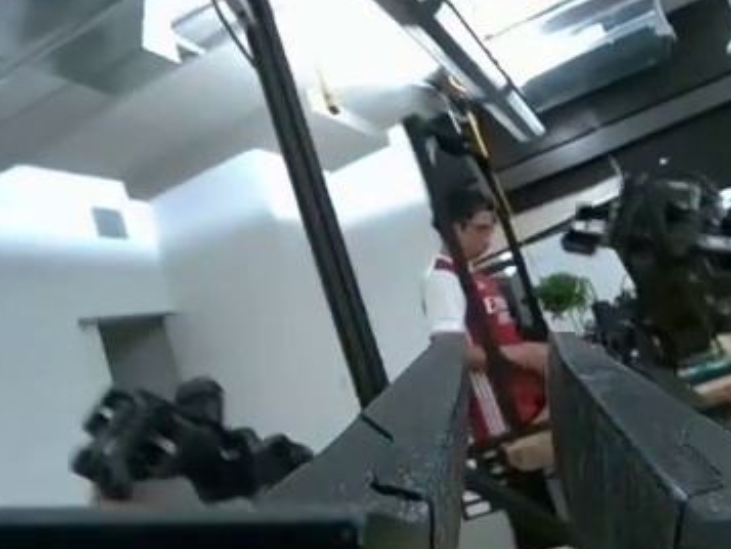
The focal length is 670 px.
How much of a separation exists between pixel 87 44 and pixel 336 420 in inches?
107.57

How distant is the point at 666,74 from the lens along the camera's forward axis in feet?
16.028

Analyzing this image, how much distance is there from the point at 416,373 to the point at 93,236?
17.694 feet

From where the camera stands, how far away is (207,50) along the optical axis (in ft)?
12.723

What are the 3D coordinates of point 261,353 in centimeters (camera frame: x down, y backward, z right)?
(56.2, -497.9, -72.8)

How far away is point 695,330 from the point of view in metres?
0.633

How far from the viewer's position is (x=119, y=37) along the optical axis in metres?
3.337

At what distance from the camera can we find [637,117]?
495.7 cm

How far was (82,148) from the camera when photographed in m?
4.602

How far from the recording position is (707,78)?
4.758 metres

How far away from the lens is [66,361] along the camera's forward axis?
4605 mm

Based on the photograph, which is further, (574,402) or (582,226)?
(582,226)

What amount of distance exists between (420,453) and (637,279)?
609mm

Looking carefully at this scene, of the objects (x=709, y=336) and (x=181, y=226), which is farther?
(x=181, y=226)

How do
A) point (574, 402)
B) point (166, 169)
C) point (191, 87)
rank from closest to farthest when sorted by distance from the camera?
point (574, 402)
point (191, 87)
point (166, 169)

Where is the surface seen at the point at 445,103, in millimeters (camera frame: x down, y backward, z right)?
(-1273, -4923, 600)

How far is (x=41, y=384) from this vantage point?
14.520 feet

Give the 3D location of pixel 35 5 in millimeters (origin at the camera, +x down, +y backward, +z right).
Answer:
(-1122, -2945, -1355)

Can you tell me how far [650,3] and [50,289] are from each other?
4577mm

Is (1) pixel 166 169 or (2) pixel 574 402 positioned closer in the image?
(2) pixel 574 402

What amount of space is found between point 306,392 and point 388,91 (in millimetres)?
2173

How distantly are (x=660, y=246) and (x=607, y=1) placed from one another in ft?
14.637

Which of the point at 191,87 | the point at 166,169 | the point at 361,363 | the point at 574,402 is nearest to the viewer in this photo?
the point at 574,402
